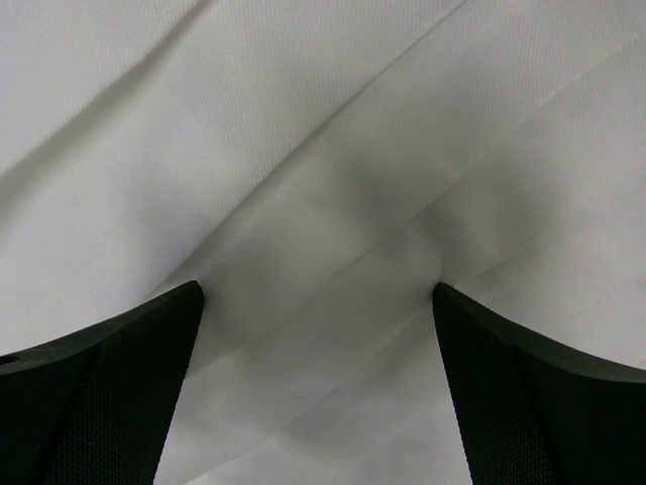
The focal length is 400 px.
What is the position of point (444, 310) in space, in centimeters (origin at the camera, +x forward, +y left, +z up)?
(13.1, -3.7, -2.3)

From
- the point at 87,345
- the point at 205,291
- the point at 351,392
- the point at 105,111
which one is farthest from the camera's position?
the point at 351,392

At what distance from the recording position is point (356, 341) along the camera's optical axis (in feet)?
0.51

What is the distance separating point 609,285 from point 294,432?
0.15 m

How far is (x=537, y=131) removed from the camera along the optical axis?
0.399 feet

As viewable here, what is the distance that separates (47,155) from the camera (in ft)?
0.41

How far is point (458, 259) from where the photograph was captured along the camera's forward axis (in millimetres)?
140

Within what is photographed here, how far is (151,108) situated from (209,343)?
8.8 centimetres

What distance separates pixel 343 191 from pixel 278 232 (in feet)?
0.09

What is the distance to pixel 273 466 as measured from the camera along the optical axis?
193mm

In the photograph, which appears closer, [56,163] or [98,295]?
[56,163]

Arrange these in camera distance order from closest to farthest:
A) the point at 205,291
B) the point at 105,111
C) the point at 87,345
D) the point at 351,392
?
the point at 87,345, the point at 105,111, the point at 205,291, the point at 351,392

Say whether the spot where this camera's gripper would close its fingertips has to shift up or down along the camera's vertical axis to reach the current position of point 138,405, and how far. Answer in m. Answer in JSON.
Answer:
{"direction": "down", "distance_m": 0.024}

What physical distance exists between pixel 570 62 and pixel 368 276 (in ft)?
0.29

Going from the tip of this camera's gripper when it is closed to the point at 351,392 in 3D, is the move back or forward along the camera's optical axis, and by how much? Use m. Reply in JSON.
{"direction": "forward", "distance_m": 0.020}

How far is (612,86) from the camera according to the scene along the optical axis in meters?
0.12

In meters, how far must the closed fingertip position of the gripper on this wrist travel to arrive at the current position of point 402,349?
0.04

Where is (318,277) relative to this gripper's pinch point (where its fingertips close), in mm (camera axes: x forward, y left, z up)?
(-8, -1, 6)

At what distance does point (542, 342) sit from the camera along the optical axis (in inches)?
3.50

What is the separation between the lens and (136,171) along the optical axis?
12.6 cm

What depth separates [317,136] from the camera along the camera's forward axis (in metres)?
0.12

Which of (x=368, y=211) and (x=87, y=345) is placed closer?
(x=87, y=345)

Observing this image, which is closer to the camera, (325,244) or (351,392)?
(325,244)

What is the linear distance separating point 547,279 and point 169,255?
0.14 meters

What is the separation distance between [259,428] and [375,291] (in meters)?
0.09

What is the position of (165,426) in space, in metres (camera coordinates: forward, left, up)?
(0.117, 0.050, -0.056)

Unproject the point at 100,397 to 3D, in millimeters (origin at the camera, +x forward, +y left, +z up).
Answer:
(84, 50, -34)
